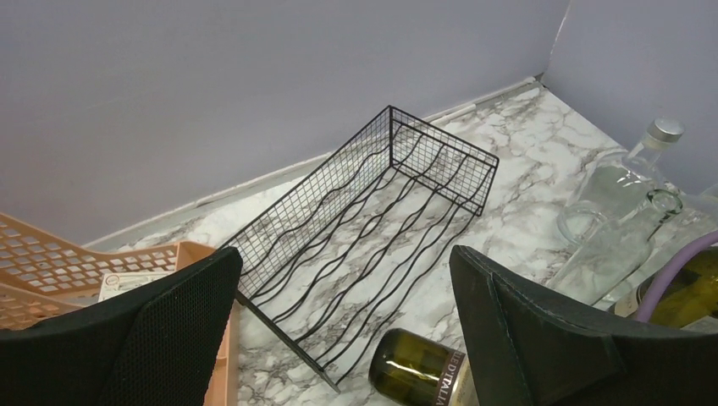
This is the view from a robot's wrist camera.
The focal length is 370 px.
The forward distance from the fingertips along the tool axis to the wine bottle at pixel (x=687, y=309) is 72 mm.
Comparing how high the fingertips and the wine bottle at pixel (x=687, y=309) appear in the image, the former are higher.
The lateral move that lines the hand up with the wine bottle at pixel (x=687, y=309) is 334 mm right.
